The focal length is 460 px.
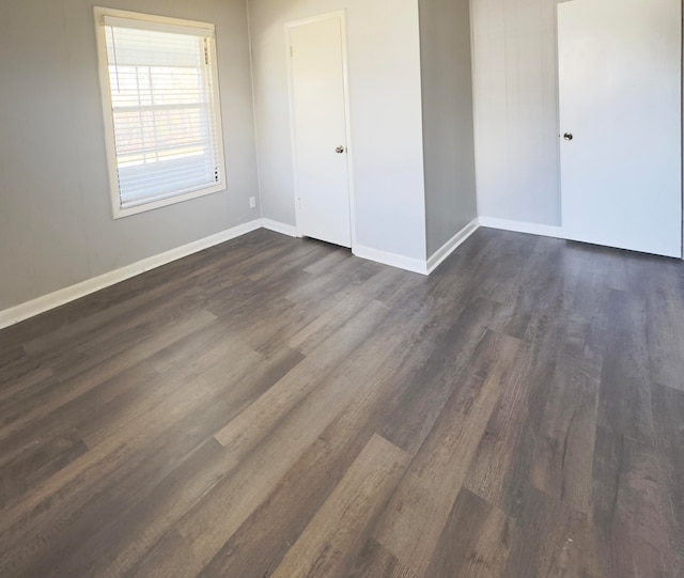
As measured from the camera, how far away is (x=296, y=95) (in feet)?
14.4

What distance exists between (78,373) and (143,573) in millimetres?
1517

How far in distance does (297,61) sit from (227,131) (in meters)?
1.00

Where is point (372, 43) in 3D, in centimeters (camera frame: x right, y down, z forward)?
(24, -194, 361)

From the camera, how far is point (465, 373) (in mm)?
2443

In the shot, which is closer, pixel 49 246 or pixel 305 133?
pixel 49 246

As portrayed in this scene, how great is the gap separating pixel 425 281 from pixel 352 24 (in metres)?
2.16

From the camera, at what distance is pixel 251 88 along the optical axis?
4.82 metres

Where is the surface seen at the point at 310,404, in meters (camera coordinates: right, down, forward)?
(-0.15, 0.57, 2.25)

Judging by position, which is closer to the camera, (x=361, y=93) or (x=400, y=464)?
(x=400, y=464)

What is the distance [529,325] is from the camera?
9.50ft

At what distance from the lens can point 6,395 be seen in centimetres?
244

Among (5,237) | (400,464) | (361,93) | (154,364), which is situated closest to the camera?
(400,464)

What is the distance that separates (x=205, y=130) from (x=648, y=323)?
4.01 m

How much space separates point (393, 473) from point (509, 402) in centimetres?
74

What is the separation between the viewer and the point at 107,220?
3.77 metres

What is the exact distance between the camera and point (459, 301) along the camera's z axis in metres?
3.28

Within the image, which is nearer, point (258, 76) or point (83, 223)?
point (83, 223)

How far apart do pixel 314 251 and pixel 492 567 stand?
3331mm

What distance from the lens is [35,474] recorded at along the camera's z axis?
6.19 feet

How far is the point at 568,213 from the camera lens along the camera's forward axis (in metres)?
4.19

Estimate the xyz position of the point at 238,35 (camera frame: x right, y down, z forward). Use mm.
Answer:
(-1030, -2530, 4578)

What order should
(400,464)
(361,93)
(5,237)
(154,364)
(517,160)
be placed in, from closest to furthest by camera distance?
(400,464)
(154,364)
(5,237)
(361,93)
(517,160)
